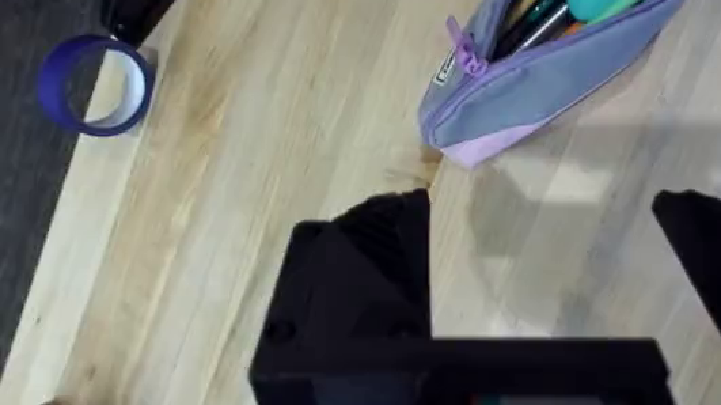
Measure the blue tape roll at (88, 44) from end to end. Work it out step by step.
True size ≈ 9.4 cm
Opposite edges: (80, 132), (111, 38)
Size in the image = √((111 − 80)² + (132 − 38)²) = 99 px
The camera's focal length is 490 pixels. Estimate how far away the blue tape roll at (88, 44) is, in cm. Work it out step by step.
Distance = focal length × true size ÷ size in the image = 490 × 9.4 ÷ 99 = 46.5 cm
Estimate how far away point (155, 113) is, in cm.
52.3
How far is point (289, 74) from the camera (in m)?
0.47
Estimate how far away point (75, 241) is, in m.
0.56
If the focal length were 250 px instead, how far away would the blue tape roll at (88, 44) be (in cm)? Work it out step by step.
Distance = focal length × true size ÷ size in the image = 250 × 9.4 ÷ 99 = 23.7 cm
